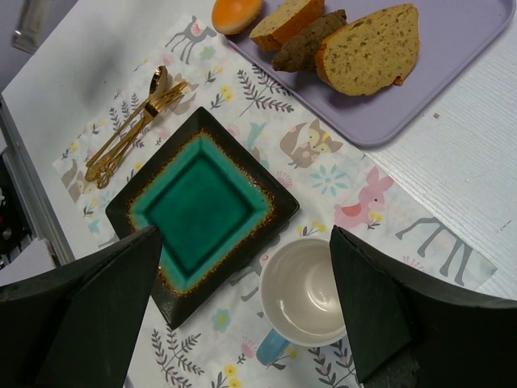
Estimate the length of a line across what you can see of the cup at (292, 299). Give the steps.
Real size ≈ 7.6 cm
Endpoints: (282, 247), (301, 345)
Size in pixels = √((301 − 282)² + (345 − 247)²) = 100 px
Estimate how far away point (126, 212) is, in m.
0.45
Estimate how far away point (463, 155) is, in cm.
31.6
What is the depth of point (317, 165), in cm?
37.0
